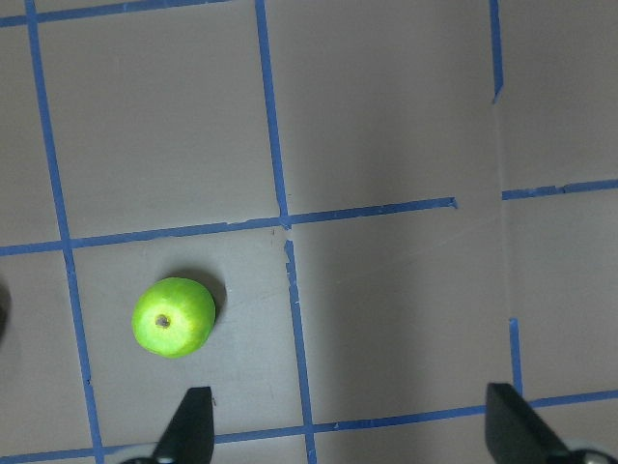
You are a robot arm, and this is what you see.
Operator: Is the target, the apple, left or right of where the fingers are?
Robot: left
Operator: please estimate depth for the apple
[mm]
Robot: approximately 427 millimetres
